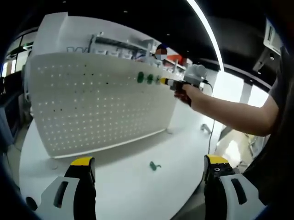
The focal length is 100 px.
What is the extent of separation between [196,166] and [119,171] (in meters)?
0.35

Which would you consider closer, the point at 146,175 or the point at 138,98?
the point at 146,175

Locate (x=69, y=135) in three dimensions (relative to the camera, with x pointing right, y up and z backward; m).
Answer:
(-0.275, -0.081, -0.251)

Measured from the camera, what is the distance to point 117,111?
1.167 feet

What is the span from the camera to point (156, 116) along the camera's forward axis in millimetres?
532

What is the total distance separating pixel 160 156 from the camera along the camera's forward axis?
1.376ft

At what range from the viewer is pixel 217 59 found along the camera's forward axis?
3299mm

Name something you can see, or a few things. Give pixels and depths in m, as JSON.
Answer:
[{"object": "white pegboard", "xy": [96, 101], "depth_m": 0.283}, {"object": "white table", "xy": [124, 192], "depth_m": 0.224}, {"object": "loose green hook", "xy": [155, 165], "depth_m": 0.344}]

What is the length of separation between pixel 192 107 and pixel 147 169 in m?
0.28

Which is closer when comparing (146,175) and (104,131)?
(146,175)

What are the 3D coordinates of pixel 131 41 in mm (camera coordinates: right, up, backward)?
(-533, 2182, -2405)

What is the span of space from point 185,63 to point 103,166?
501.0 cm

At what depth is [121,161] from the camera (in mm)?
348

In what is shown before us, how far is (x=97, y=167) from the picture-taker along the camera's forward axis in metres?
0.28

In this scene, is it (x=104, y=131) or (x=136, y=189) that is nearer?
(x=136, y=189)

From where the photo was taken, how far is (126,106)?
0.38m

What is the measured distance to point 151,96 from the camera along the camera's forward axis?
1.456 ft

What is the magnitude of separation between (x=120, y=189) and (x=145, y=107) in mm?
352
